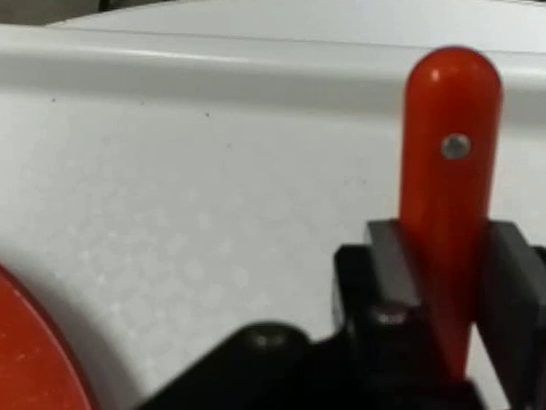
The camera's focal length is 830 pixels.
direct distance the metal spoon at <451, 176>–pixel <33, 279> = 19.5 cm
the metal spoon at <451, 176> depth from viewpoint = 15.2 cm
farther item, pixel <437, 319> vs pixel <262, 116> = Pixel <262, 116>
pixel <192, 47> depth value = 28.9 cm
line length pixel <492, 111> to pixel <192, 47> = 16.1 cm
